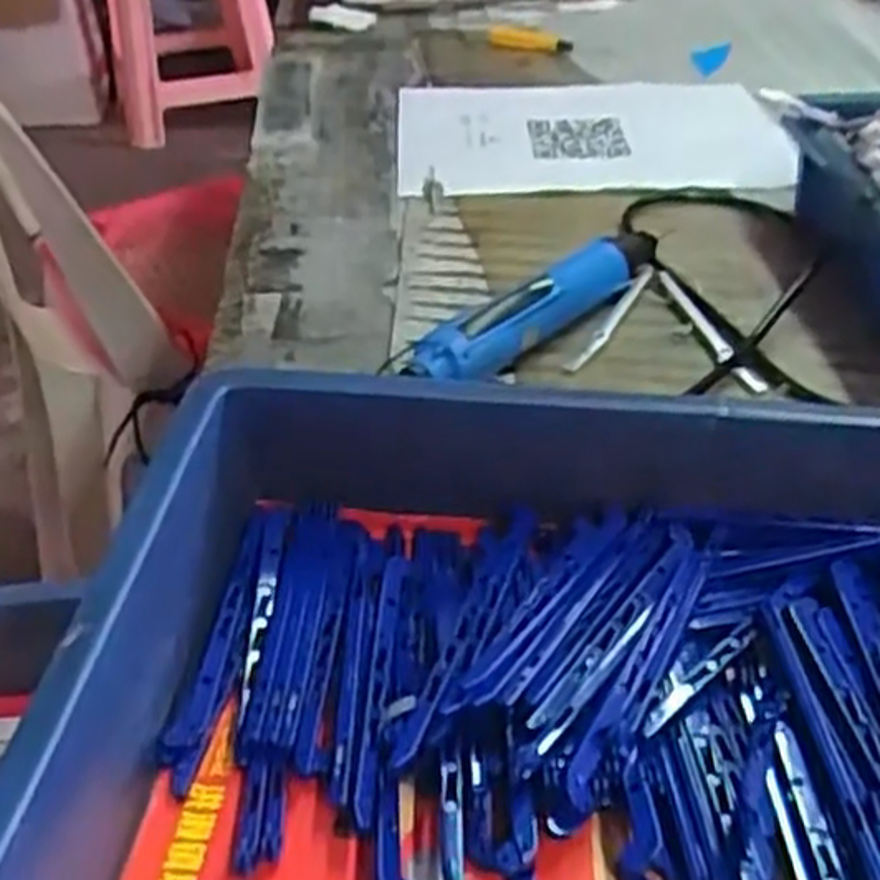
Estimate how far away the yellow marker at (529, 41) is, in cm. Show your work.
Edge pixels: (486, 34), (572, 45)
Real size parallel to the image plane: about 8.0 cm
Apparent size = sqrt((572 - 486)^2 + (45 - 34)^2) = 87 px
Focal length: about 1090 px
Depth = focal length * real size / apparent size = 1090 * 8.0 / 87 = 100.2 cm
